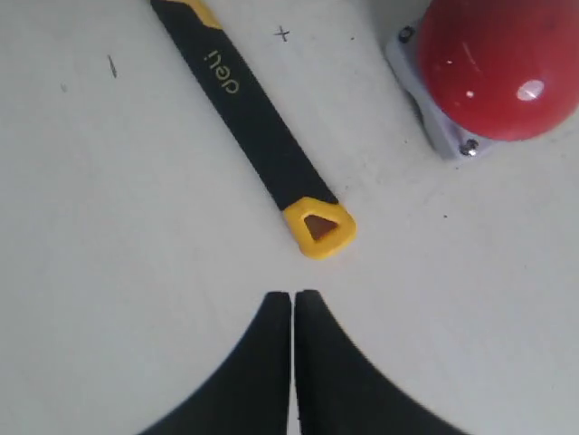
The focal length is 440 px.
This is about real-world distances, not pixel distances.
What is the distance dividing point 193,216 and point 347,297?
106 millimetres

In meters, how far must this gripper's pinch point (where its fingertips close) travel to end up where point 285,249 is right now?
0.150

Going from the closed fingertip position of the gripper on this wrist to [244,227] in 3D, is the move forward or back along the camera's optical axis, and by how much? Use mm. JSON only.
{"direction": "forward", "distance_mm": 150}

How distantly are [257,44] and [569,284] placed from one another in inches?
9.38

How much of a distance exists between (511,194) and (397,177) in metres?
0.070

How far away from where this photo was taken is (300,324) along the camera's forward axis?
98 millimetres

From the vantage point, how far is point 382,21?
0.898 ft

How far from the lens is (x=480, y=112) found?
0.224m

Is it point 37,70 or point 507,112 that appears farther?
point 37,70

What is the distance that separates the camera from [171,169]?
0.888 feet

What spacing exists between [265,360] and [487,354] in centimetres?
23.5

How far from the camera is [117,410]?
27.0 centimetres

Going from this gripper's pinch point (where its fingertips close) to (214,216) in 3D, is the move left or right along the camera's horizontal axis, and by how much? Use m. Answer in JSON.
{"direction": "left", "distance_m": 0.046}

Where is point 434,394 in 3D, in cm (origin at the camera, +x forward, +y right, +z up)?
(27.1, 8.8, -11.7)

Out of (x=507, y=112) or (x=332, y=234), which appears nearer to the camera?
(x=507, y=112)

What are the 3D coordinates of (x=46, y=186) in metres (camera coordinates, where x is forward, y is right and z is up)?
(0.270, -0.145, 0.009)

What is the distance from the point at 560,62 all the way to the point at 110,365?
28.9 cm

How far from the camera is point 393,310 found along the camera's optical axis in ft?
0.889

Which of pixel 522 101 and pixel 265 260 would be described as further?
pixel 265 260

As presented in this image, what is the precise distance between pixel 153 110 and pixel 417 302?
0.649 ft

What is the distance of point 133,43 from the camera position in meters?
0.272

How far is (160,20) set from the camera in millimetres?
260

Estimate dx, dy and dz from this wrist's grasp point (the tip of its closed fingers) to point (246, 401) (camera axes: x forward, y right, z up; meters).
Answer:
(-0.051, -0.008, 0.003)

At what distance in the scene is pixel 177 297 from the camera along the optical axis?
27.0 centimetres

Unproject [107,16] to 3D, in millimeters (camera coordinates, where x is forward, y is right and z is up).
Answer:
(273, -110, 111)
